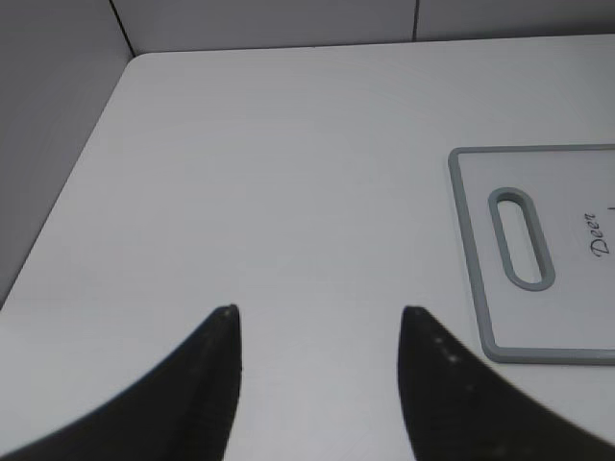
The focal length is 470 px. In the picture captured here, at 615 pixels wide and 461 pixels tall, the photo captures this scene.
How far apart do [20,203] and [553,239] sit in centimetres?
49.8

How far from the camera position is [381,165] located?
50.3cm

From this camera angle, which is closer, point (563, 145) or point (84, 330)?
point (84, 330)

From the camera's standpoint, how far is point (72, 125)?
545mm

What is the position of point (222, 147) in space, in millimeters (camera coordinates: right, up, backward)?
(-101, 79, -545)

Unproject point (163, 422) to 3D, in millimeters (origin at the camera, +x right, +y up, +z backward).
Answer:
(-22, -30, -70)

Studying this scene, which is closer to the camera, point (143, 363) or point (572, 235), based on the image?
point (143, 363)

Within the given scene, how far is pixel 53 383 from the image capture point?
0.386m

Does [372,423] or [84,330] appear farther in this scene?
[84,330]

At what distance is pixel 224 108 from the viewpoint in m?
0.589

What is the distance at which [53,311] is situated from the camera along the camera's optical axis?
429mm

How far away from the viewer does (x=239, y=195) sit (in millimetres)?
496

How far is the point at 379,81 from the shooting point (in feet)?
1.949

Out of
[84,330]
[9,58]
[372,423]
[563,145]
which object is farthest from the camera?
[563,145]

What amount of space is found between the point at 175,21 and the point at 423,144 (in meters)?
0.382

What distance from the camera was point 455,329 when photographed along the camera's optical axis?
38.3 centimetres

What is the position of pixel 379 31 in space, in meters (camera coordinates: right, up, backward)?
(0.093, 0.248, -0.638)

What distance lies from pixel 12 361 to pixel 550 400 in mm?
429

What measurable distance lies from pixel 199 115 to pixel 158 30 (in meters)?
0.169

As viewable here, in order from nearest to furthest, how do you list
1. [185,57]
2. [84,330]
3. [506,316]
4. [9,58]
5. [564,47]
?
[506,316] < [84,330] < [9,58] < [564,47] < [185,57]

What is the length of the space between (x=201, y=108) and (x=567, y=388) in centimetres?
48.4

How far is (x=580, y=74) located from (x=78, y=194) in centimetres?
59.3

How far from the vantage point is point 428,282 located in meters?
0.411
